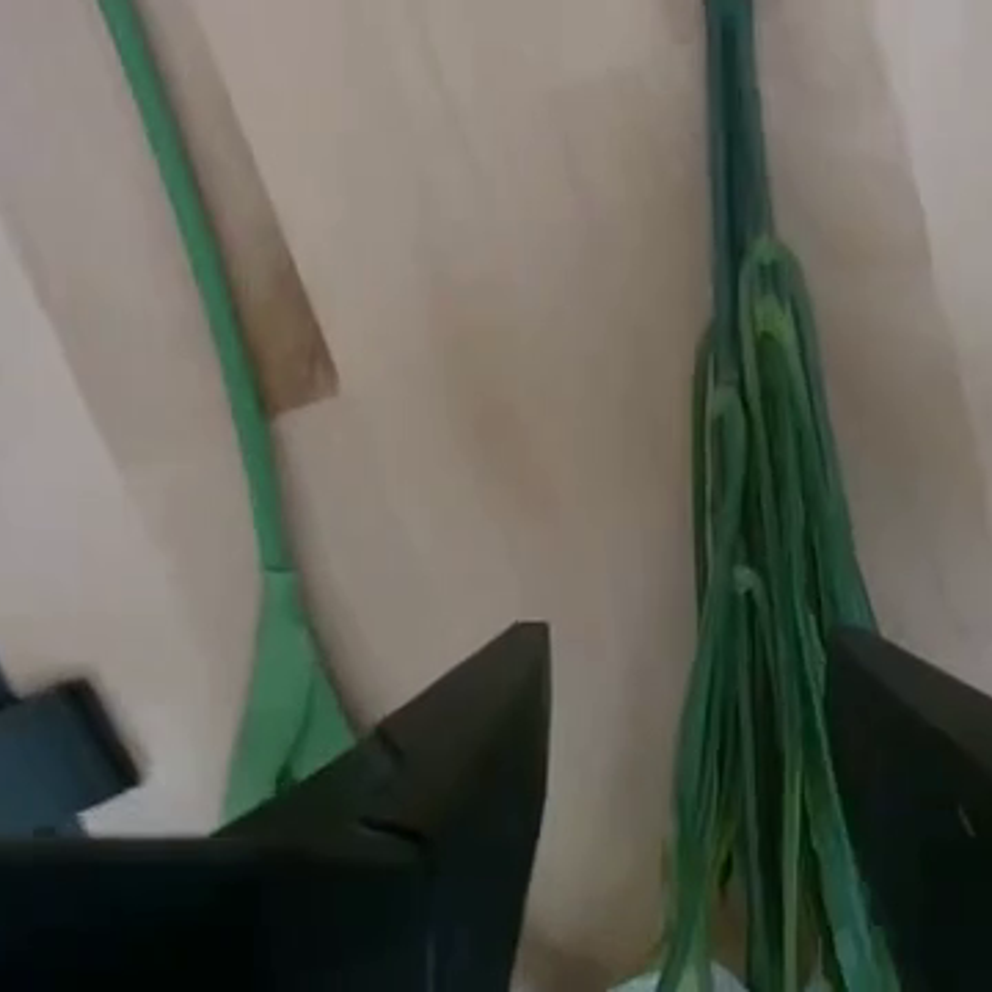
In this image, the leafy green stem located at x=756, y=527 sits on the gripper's right.
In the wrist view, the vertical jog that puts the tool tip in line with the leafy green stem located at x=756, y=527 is 5 mm up.
